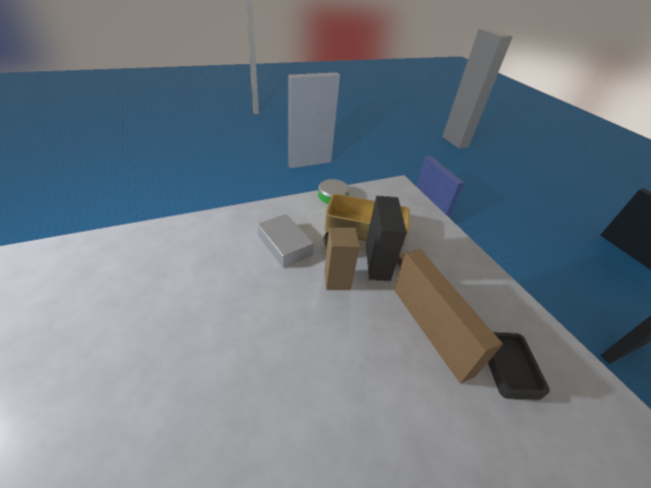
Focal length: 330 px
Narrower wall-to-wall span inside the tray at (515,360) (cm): 6.4
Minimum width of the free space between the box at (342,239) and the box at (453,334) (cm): 9.1
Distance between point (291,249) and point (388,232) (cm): 21.5
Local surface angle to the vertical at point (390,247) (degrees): 0
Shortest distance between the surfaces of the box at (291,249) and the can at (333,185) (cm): 13.7
